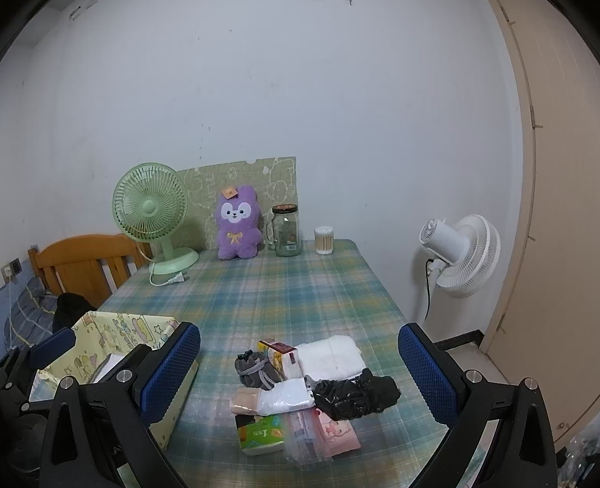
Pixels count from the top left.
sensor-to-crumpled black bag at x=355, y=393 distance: 22.2 cm
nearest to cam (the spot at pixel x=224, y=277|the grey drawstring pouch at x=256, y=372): the grey drawstring pouch at x=256, y=372
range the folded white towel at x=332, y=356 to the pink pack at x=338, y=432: 10.9 cm
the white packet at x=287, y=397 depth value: 21.5 cm
